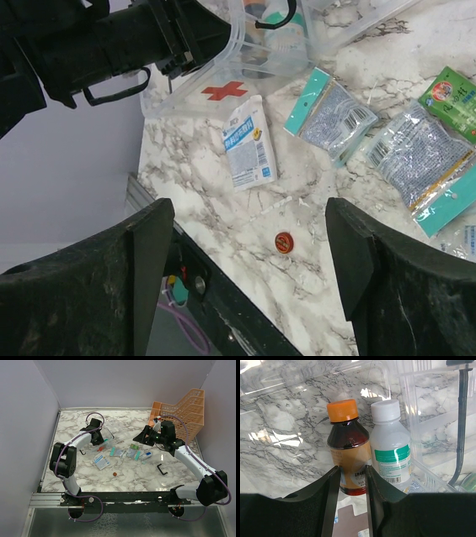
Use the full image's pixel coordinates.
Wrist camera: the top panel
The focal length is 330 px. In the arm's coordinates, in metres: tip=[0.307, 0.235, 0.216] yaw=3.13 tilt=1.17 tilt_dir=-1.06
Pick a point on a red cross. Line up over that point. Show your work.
Red cross: at (222, 90)
Where the gripper would land: (425, 189)
Error right in the picture ~ -0.204 m
Error up in the picture ~ 0.115 m
Picture right, in the arm's axes = (cos(yaw), sin(yaw)) = (cos(3.13), sin(3.13)) = (-1.000, 0.012)
Picture up, in the arm's axes = (-sin(yaw), cos(yaw)) = (-0.012, -1.000)
Move = error right * picture right + error up * picture up = -0.204 * (-1.000, 0.012) + 0.115 * (-0.012, -1.000) = (0.203, -0.117) m
Goal = tip + move = (0.307, 0.235) + (0.203, -0.117) = (0.510, 0.118) m
Length of the move = sqrt(0.203**2 + (-0.117)**2) = 0.234 m
Already lined up (within 0.02 m)? 0.234 >= 0.02, so no
